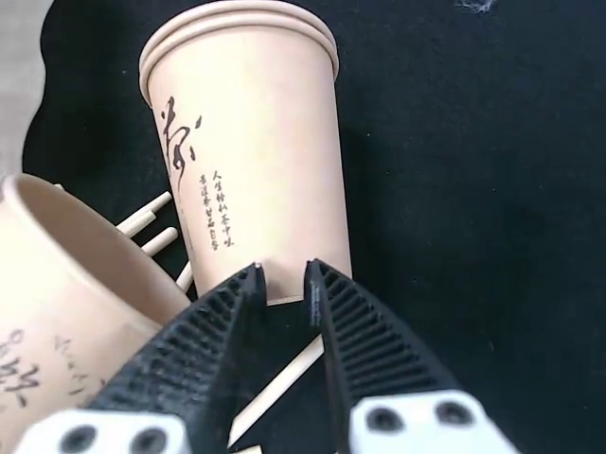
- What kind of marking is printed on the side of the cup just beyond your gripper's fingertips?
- It has dark brushstroke-style calligraphy with smaller columns of Chinese characters beside it.
- Find how much deeper the surface at 302,399 is than the spot near 251,161 in this image.
- Approx. 0.039 m.
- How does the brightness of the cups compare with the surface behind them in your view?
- Bright cups, very dark surface
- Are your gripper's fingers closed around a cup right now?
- No, they aren't gripping one.
